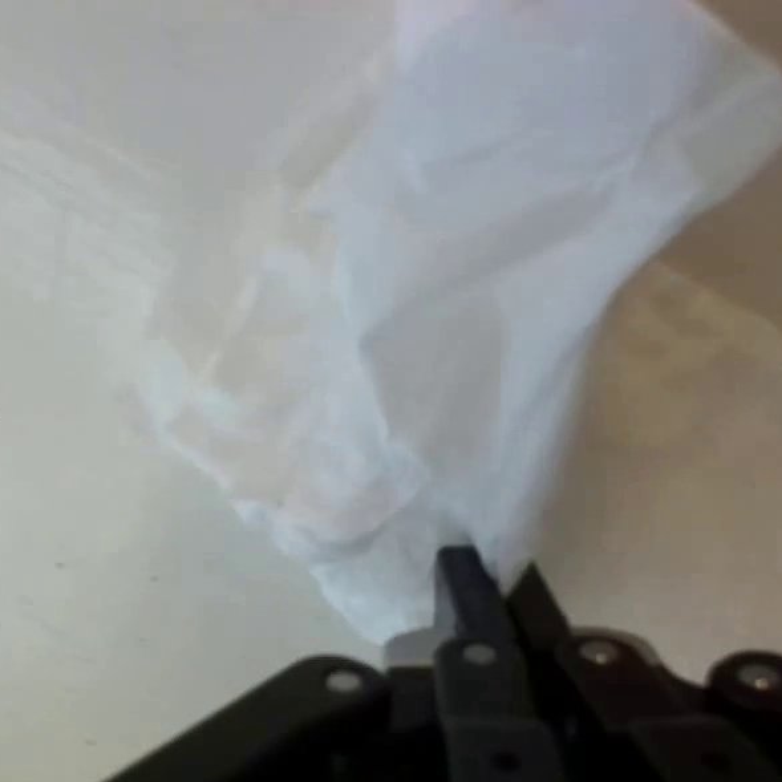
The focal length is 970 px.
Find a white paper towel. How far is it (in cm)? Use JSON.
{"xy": [377, 316], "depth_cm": 15.3}
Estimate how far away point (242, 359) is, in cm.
17.3
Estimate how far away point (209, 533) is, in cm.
19.7
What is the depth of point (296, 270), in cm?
16.4
